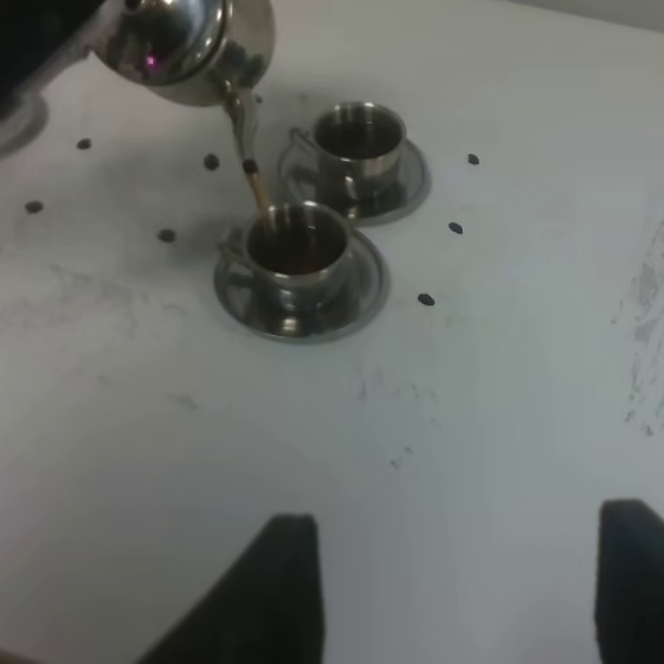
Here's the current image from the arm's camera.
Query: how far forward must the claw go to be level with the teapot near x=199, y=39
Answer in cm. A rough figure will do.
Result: 29cm from the fingertips.
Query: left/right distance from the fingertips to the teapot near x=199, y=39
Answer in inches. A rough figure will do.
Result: For the teapot near x=199, y=39: 4in to the left.
